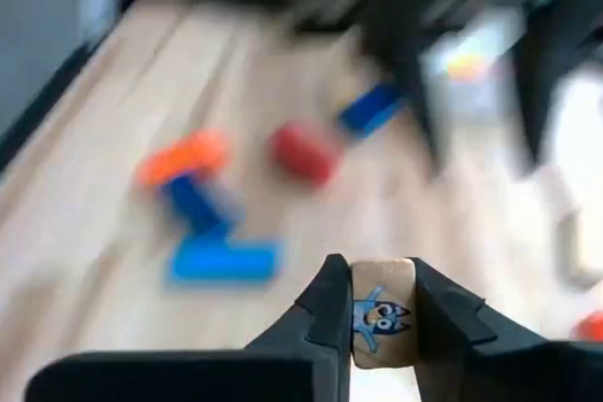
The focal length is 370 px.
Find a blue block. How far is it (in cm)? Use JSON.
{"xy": [372, 109], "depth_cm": 40.1}
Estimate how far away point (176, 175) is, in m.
0.305
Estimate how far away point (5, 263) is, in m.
0.260
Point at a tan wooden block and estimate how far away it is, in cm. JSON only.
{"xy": [385, 322], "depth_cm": 8.7}
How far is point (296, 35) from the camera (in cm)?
51.5
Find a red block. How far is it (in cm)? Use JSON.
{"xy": [306, 153], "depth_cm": 33.3}
